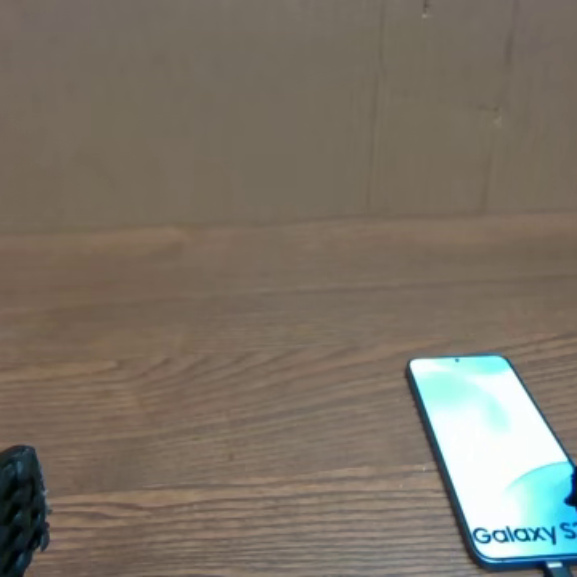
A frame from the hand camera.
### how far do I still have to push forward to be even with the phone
~159 millimeters.

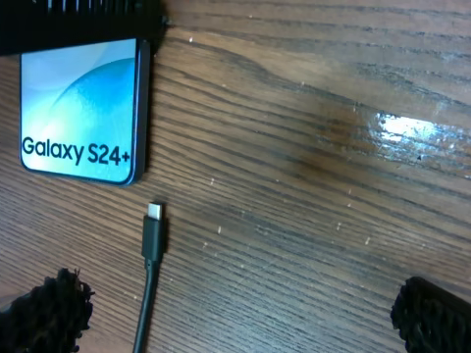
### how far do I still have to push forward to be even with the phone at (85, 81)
~79 millimeters.

